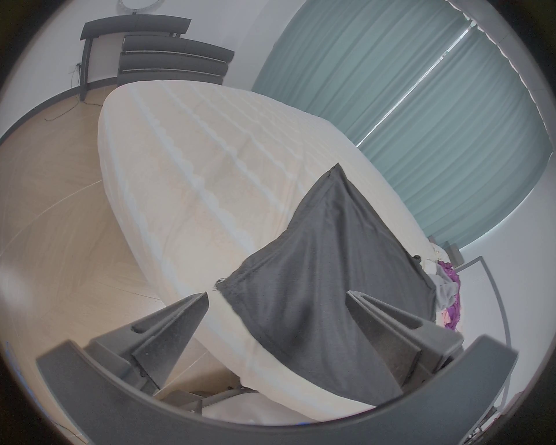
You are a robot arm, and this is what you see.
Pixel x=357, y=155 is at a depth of 0.847 m.
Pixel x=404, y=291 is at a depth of 0.267 m.
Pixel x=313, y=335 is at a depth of 0.125 m.
